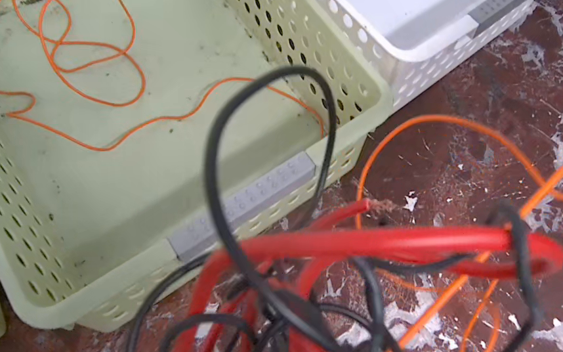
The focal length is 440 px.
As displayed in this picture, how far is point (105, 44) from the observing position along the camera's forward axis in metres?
0.37

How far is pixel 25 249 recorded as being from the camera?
236 millimetres

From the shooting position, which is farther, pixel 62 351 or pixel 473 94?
pixel 473 94

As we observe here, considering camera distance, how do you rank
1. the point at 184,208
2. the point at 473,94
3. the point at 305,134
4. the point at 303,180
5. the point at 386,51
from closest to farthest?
1. the point at 303,180
2. the point at 386,51
3. the point at 184,208
4. the point at 305,134
5. the point at 473,94

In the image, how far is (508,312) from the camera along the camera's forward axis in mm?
277

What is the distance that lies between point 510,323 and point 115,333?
24.9 centimetres

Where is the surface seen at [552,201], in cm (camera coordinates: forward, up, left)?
(31.2, -1.8, -20.5)

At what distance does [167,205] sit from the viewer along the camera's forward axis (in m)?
0.31

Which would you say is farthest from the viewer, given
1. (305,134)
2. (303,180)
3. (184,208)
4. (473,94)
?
(473,94)

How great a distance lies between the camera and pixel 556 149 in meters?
0.33

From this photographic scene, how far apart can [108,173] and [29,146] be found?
0.192 ft

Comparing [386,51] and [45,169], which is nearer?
[386,51]

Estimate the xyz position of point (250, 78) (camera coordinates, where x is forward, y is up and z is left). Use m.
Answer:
(0.355, 0.072, 0.022)

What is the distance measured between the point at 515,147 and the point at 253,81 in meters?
0.21

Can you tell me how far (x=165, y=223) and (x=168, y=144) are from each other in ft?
0.18

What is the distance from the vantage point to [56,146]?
327 millimetres

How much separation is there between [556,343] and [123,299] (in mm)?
265

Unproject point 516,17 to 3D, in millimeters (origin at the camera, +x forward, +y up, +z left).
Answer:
(372, 132, -209)

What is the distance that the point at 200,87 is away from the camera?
350mm

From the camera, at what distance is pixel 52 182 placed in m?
0.32

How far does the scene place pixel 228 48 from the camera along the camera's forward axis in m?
0.37

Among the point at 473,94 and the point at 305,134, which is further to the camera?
the point at 473,94

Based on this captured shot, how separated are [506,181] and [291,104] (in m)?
0.17
